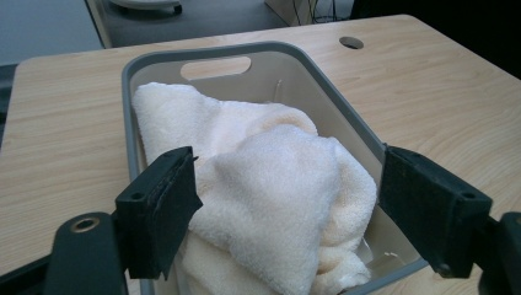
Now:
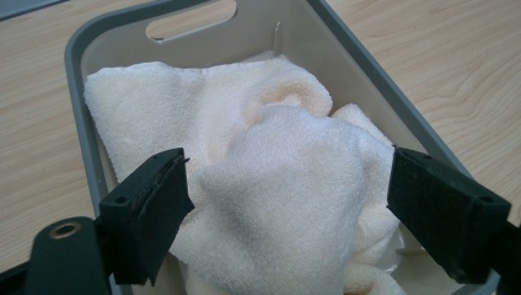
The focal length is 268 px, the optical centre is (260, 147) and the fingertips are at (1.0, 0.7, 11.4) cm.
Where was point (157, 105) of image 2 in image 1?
[187, 112]
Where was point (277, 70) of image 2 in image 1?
[276, 109]
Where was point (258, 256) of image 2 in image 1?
[256, 210]
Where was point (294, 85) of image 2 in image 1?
[289, 118]
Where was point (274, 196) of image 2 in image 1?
[272, 171]
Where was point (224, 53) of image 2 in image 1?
[236, 97]
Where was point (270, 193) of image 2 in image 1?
[269, 169]
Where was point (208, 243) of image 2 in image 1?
[215, 208]
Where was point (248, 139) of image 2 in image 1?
[255, 139]
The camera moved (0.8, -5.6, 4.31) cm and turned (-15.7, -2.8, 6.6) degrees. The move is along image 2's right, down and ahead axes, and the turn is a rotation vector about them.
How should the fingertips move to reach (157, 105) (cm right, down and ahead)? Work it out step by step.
Same point in image 1: (187, 112)
Lens distortion: small
Corrected for the turn = (187, 112) rotated by (15.7, 2.8, -6.6) degrees = (188, 42)
Parallax in y = 42 - 105 = -63 px
Pixels from centre = 42 - 147 = -105 px
Depth = (focal length · move down - pixels from centre · move ahead) / parallax = (268 · (-5.6) - (-105) · 4.31) / (-63) = (-1500.8 - (-452.55)) / (-63) = -1048.25 / (-63) = 16.6 cm
Right of the camera = (x - centre x) · depth / focal length = (157 - 260) · 16.6 / 268 = -6.4 cm
Down from the camera = (y - centre y) · depth / focal length = (105 - 147) · 16.6 / 268 = -2.6 cm
From the fingertips = (right, down, depth) - fingertips = (-6.4, -2.6, 16.6) - (1.0, 0.7, 11.4) = (-7.4, -3.3, 5.2) cm
Between the fingers? no
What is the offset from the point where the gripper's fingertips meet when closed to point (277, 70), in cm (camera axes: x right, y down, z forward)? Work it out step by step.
Same point in image 1: (276, 109)
Lens distortion: small
Corrected for the turn = (276, 109) rotated by (15.7, 2.8, -6.6) degrees = (282, 26)
Parallax in y = 26 - 70 = -44 px
Pixels from centre = 26 - 147 = -121 px
Depth = (focal length · move down - pixels from centre · move ahead) / parallax = (268 · (-5.6) - (-121) · 4.31) / (-44) = (-1500.8 - (-521.51)) / (-44) = -979.29 / (-44) = 22.3 cm
Right of the camera = (x - centre x) · depth / focal length = (277 - 260) · 22.3 / 268 = 1.4 cm
Down from the camera = (y - centre y) · depth / focal length = (70 - 147) · 22.3 / 268 = -6.4 cm
From the fingertips = (right, down, depth) - fingertips = (1.4, -6.4, 22.3) - (1.0, 0.7, 11.4) = (0.4, -7.1, 10.9) cm
Between the fingers? no
